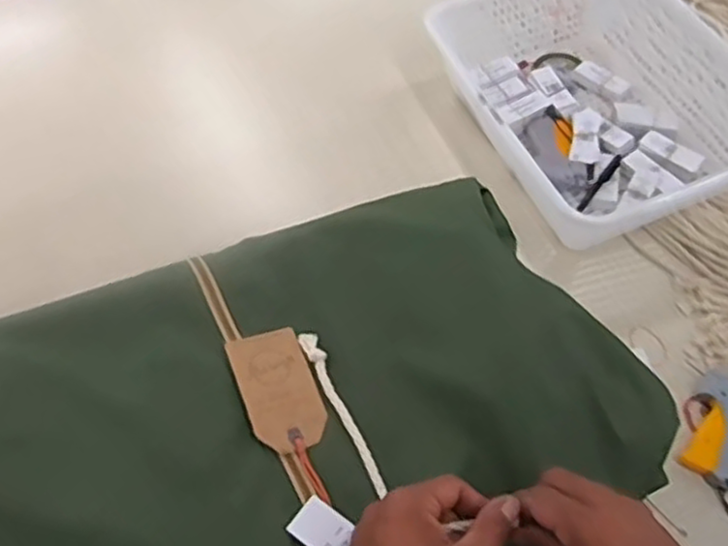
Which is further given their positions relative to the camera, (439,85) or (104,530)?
(439,85)

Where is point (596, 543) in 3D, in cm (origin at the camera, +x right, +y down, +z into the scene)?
(13.1, 15.2, 40.1)

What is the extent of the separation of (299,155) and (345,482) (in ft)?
1.88

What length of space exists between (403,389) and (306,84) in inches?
26.30

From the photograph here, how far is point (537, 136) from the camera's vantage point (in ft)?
3.26

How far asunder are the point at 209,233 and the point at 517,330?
0.48 metres

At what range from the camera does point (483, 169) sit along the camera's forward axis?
989 mm

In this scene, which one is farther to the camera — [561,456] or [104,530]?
[561,456]

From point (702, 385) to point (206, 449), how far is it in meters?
0.56

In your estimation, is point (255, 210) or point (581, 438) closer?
point (581, 438)

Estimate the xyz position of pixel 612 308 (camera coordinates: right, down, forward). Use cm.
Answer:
(30.8, 4.4, 87.7)

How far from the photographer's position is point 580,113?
99.7 cm

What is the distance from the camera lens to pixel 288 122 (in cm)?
104.2

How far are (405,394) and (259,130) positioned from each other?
1.921ft

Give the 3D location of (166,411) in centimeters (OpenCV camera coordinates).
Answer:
(-14.3, 10.1, 52.0)

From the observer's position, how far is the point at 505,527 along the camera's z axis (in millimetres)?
436

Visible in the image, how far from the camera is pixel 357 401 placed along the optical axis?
0.56m

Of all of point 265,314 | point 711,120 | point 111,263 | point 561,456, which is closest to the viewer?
point 561,456

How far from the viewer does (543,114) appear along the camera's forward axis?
1007mm

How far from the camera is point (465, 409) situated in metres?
0.55

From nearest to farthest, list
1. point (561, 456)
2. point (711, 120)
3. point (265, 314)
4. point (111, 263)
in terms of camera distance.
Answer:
point (561, 456), point (265, 314), point (111, 263), point (711, 120)

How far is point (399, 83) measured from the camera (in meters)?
1.07

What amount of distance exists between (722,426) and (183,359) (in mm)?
573
